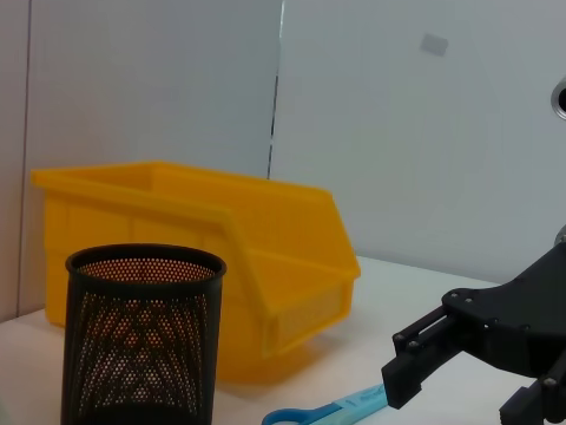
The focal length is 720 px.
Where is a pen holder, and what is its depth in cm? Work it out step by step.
Location: (144, 301)
Edge pixels: (65, 347), (216, 353)
Apparent span = √((216 − 65)² + (353 − 347)²) = 151 px
Real span ≈ 7.6 cm
Depth = focal length × real span ÷ apparent span = 720 × 7.6 ÷ 151 = 36.2 cm
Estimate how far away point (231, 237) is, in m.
0.461
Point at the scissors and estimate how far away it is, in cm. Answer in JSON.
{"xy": [333, 418], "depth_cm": 43.8}
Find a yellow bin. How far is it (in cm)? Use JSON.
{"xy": [278, 235], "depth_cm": 59.8}
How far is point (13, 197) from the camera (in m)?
0.565
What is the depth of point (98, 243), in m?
0.526
